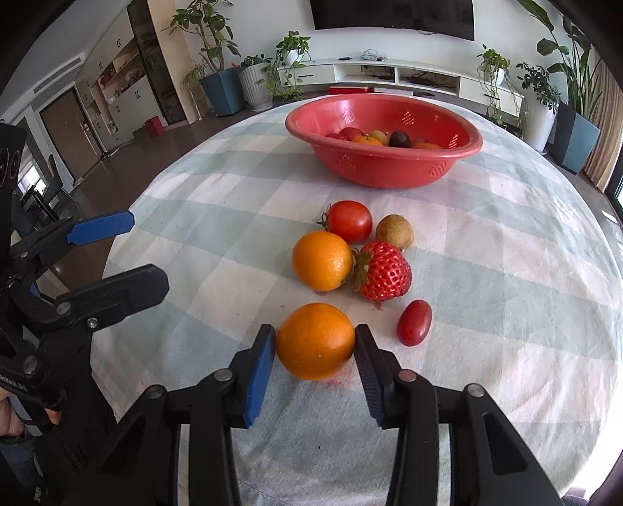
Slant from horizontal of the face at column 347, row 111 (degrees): 67
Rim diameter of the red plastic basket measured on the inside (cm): 18.4
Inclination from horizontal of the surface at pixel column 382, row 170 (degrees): 64
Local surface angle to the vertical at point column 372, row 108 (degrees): 25
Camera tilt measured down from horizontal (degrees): 50
